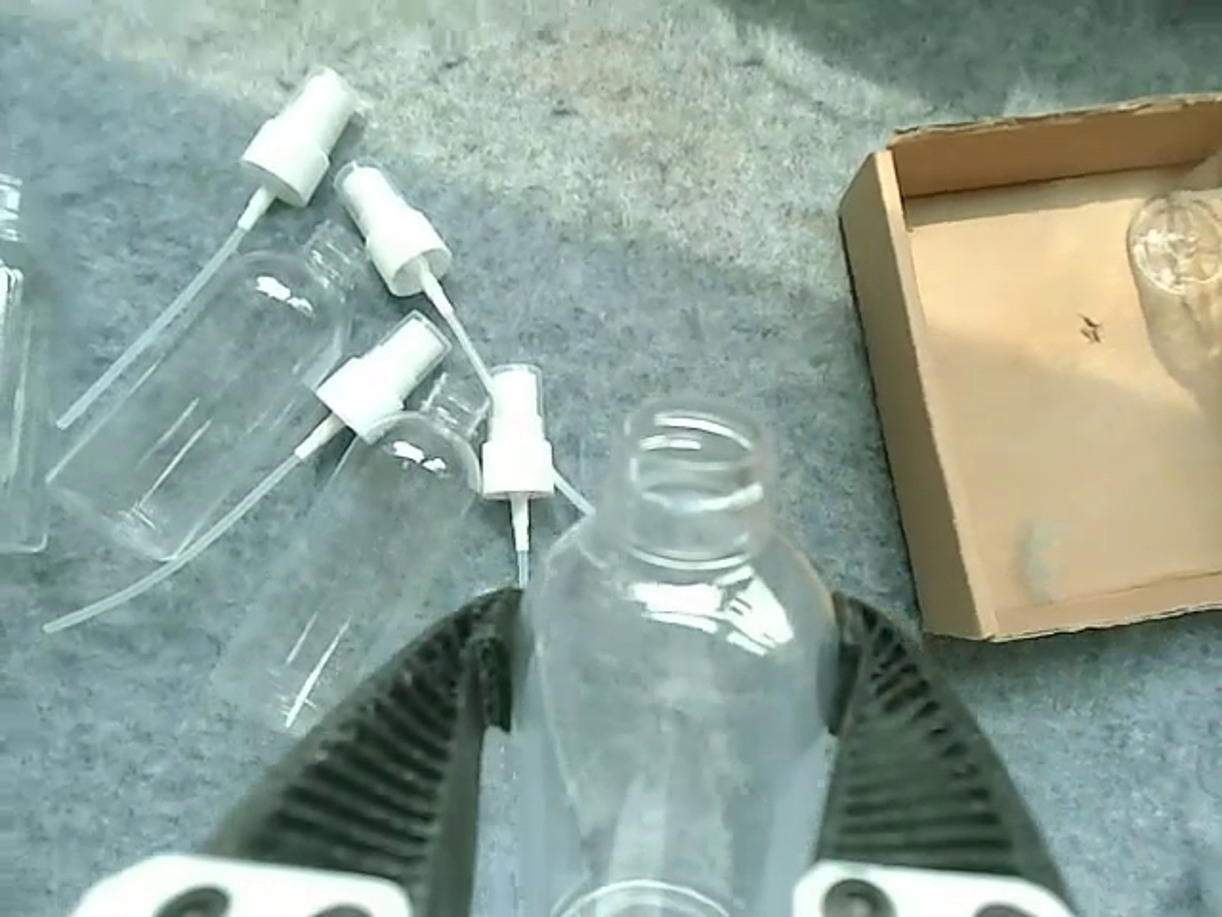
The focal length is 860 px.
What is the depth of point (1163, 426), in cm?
30.3
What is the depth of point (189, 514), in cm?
27.6
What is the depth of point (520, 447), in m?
0.269
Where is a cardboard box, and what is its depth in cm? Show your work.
Position in the image: (888, 344)
Endpoints: (1025, 119), (1088, 629)
Apparent span = sqrt((1088 - 1025)^2 + (629 - 119)^2) = 514 px
Real span: about 15.9 cm
Depth = focal length * real span / apparent span = 860 * 15.9 / 514 = 26.6 cm
